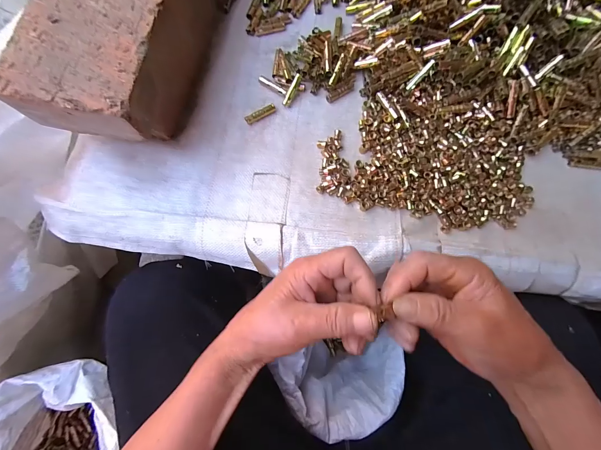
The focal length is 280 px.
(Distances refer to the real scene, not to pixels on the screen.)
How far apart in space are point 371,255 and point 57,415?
0.695m

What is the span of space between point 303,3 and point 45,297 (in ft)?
1.726

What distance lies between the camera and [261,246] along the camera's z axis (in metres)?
0.301

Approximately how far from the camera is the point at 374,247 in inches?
11.83

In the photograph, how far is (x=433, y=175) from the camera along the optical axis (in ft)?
1.029

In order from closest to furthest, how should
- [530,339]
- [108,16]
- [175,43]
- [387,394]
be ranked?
1. [530,339]
2. [108,16]
3. [175,43]
4. [387,394]

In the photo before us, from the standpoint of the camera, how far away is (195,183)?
0.312 m

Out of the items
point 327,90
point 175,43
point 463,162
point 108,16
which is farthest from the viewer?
point 327,90

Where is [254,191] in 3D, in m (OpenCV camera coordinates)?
(-0.053, -0.039, 0.318)

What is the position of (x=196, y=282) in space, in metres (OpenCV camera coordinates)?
(-0.123, 0.068, 0.327)

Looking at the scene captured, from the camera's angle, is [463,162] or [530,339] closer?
[530,339]

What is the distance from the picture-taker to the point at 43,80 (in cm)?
22.7

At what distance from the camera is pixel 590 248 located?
12.00 inches

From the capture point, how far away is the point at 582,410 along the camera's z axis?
7.53 inches

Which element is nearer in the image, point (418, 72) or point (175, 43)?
point (175, 43)

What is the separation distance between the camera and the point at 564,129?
0.331 metres

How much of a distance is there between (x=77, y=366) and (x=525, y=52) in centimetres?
72.6

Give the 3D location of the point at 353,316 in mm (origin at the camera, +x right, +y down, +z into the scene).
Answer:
(37, 64, 193)

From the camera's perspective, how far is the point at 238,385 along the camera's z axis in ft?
0.748

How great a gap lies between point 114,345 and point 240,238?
173mm

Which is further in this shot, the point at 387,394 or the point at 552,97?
the point at 387,394

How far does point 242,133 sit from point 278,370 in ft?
1.096

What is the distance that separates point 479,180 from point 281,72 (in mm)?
269
